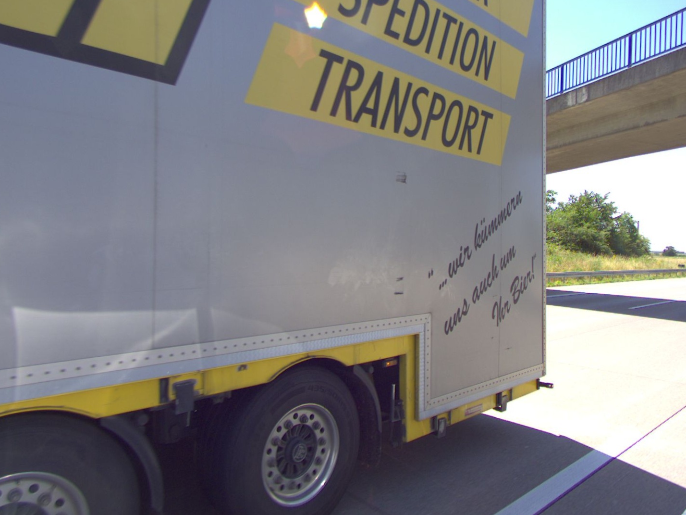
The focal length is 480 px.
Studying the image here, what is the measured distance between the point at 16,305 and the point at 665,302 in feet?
62.1

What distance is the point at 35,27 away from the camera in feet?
5.29

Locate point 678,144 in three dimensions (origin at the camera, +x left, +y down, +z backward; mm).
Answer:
(-11625, -3768, -16834)

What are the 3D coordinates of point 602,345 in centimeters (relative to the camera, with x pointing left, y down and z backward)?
(-439, 143, -819)

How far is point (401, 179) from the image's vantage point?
9.55 feet

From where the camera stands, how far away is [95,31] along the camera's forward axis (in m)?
1.73

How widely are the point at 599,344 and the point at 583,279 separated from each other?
24.1 metres

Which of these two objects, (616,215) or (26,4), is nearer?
(26,4)

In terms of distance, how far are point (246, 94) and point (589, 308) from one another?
1418cm

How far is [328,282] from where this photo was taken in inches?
98.6

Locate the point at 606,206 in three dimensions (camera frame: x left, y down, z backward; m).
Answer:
(-30.96, -5.76, -56.93)

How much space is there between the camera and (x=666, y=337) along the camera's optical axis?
892cm

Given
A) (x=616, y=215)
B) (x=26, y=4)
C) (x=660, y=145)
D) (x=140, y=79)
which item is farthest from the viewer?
(x=616, y=215)

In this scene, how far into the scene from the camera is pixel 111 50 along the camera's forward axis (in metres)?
1.78

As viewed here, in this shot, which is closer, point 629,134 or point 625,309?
point 625,309

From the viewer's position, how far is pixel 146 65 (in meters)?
1.88

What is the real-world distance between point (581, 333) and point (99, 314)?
9.42m

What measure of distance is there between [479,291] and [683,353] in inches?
240

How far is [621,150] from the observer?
58.9ft

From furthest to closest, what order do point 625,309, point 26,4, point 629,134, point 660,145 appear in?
point 660,145
point 629,134
point 625,309
point 26,4

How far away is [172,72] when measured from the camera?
6.44 ft

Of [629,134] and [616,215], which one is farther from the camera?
[616,215]

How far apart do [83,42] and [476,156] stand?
2.60m
